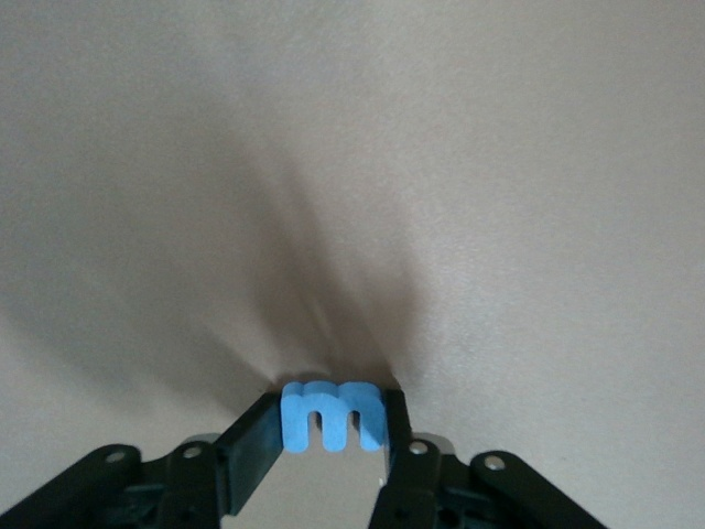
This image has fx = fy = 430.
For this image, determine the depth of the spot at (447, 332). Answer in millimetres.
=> 146 millimetres
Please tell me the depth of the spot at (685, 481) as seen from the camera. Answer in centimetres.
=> 16.9 centimetres
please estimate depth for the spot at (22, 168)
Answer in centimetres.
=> 12.4 centimetres
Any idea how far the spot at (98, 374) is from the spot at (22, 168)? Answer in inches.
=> 2.7 inches
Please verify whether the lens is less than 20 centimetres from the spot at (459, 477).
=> Yes
